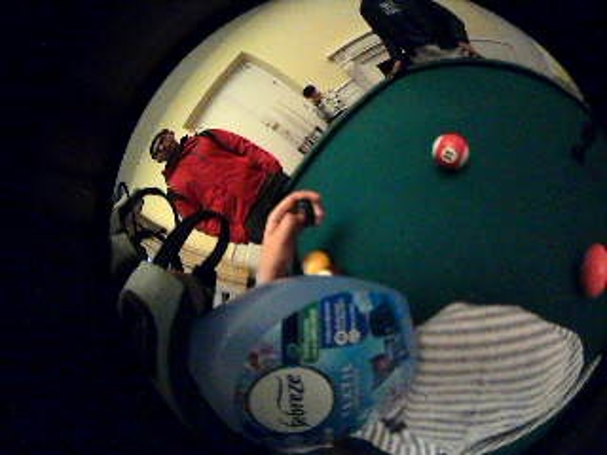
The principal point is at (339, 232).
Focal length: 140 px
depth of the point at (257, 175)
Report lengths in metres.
Roughly 0.789 m.
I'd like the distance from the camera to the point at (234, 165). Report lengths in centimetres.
About 67.6 cm.
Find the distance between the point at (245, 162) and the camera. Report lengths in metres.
The depth is 0.719 m.
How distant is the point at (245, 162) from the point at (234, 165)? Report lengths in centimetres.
Straight line: 7.5 cm.
